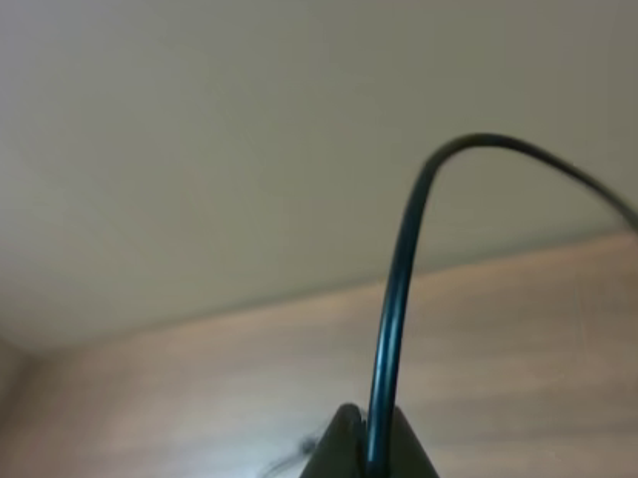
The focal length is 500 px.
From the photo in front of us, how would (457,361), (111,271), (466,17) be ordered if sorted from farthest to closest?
(111,271) → (457,361) → (466,17)

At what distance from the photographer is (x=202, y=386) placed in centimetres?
71.1

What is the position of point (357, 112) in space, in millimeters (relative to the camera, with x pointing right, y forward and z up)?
(40, 505, 128)

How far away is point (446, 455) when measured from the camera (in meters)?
0.477

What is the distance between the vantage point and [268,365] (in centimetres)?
67.7

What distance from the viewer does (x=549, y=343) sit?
1.640 feet

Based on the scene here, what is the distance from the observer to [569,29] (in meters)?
0.407

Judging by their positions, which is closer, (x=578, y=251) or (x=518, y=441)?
(x=518, y=441)

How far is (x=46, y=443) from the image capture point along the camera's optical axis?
791 millimetres

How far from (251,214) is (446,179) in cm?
24.4

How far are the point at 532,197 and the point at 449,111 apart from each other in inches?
5.90

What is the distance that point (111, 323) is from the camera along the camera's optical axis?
0.868 m

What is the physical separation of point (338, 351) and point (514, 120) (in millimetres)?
346

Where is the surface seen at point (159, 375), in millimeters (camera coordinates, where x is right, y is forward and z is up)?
(-236, 771, -205)

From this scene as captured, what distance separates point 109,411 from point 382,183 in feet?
1.767

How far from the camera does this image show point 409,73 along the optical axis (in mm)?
463

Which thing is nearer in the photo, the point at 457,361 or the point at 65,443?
the point at 457,361

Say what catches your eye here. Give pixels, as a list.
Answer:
- held cable (395, 280)
